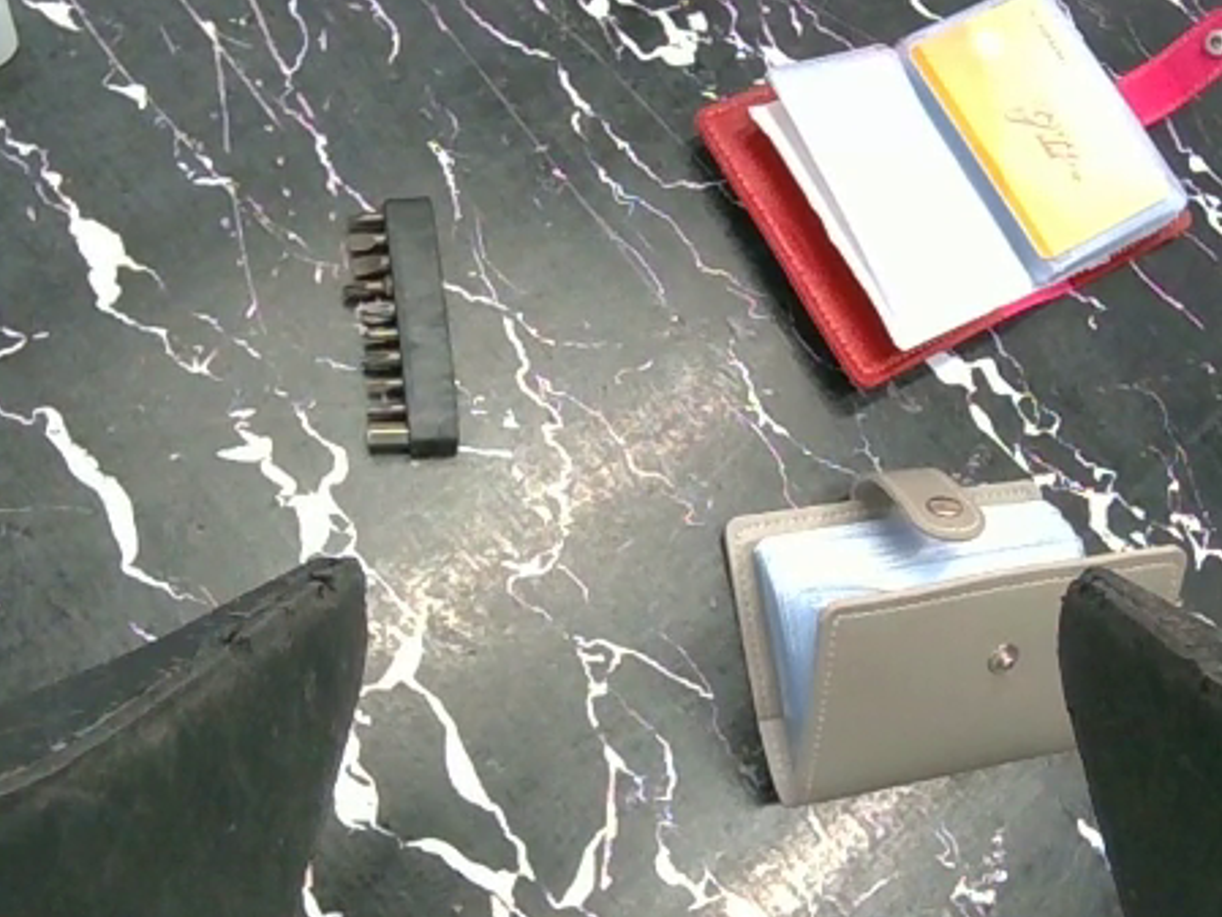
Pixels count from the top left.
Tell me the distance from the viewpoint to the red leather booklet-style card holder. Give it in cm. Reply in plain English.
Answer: The red leather booklet-style card holder lies at roughly 42.4cm from the camera.
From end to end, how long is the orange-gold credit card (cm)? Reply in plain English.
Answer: The estimated length of the orange-gold credit card is 8.7cm.
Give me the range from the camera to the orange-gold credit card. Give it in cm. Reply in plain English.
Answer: The distance from the camera to the orange-gold credit card comes out to 39.4cm.
